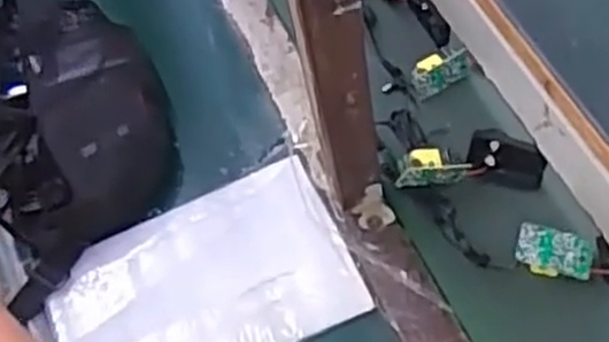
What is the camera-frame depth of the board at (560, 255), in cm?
74.5
